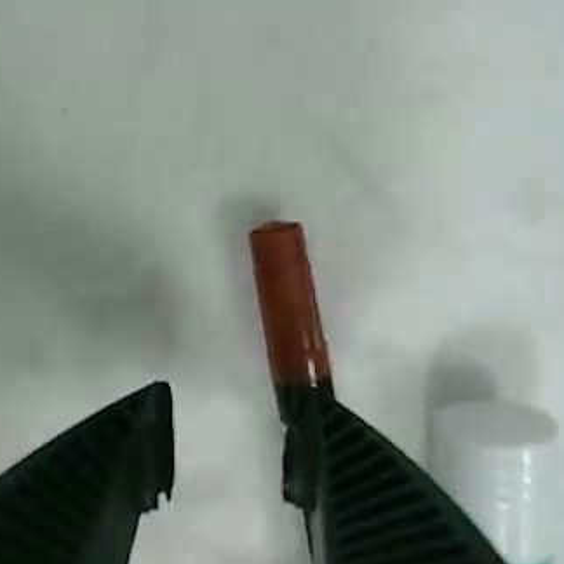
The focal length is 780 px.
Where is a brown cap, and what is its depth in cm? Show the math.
Pixel: (295, 345)
Endpoints: (275, 221), (303, 384)
Span in the image = √((303 − 275)² + (384 − 221)²) = 165 px
Actual span ≈ 2.8 cm
Depth = focal length × actual span ÷ span in the image = 780 × 2.8 ÷ 165 = 13.2 cm
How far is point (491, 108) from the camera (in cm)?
13.8
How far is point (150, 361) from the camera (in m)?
0.140
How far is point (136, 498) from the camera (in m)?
0.116
